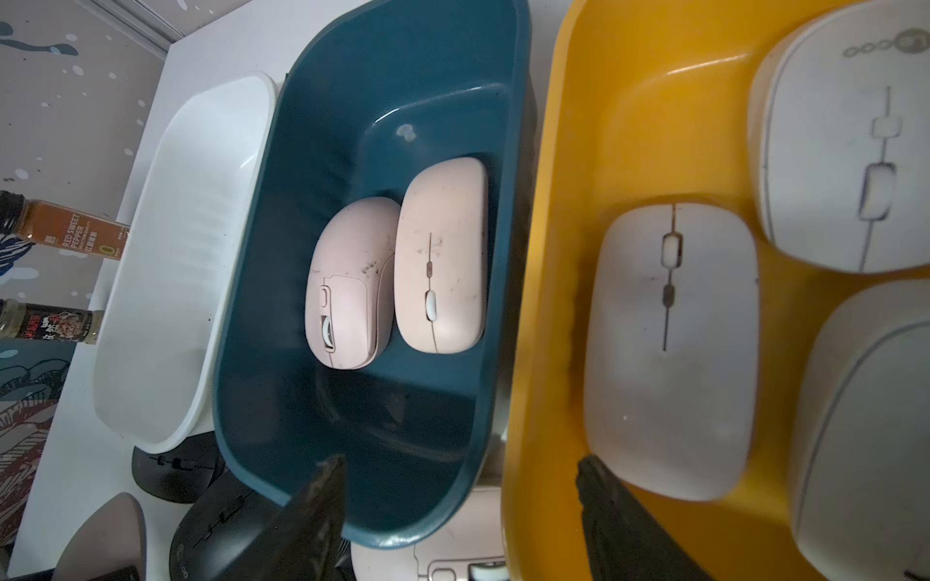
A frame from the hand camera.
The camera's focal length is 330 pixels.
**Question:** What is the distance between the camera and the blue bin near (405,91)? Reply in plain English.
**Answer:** The distance from the camera to the blue bin near (405,91) is 22.9 cm.

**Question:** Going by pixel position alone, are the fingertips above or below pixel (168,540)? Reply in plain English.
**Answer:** In the shot, the fingertips are above pixel (168,540).

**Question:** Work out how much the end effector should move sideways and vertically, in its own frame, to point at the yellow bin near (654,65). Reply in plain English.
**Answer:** Aligning the claw with the yellow bin near (654,65) in the end effector's frame takes 9.3 cm to the right and 10.7 cm up.

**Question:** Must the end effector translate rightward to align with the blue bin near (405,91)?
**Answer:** no

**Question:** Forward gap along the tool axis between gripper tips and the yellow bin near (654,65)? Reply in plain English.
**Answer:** Counting only the direction the gripper points, the yellow bin near (654,65) is ahead of the jaw tips by 12.6 cm.

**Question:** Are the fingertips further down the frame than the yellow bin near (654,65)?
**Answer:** Yes.

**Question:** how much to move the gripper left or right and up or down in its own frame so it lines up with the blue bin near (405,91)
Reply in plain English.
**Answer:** The alignment correction needed for the blue bin near (405,91) in the gripper frame is 4.2 cm to the left and 10.0 cm up.

